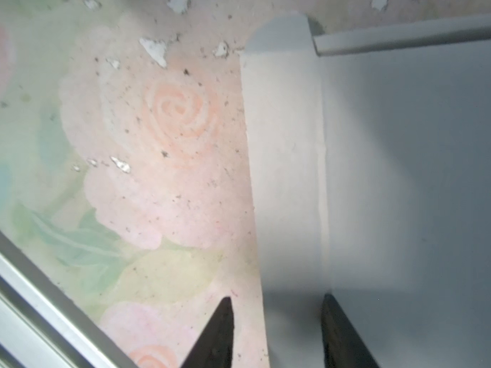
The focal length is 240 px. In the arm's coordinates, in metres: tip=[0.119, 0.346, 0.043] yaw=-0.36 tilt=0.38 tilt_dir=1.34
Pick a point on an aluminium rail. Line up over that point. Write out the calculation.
Aluminium rail: pixel (0, 262)
Spot straight below the gripper: (271, 309)
Error right in the picture ≈ -0.148 m
Error up in the picture ≈ 0.002 m
Picture right, in the arm's axes = (cos(yaw), sin(yaw)) = (cos(-0.36), sin(-0.36)) = (0.936, -0.352)
Picture up, in the arm's axes = (-sin(yaw), cos(yaw)) = (0.352, 0.936)
Move = error right × picture right + error up × picture up = -0.148 × (0.936, -0.352) + 0.002 × (0.352, 0.936) = (-0.138, 0.054) m
Goal = tip + move = (0.119, 0.346) + (-0.138, 0.054) = (-0.019, 0.400) m
Length of the move = √((-0.138)² + 0.054²) = 0.148 m
Lined up to begin with (within 0.02 m)? 0.148 ≥ 0.02, so no
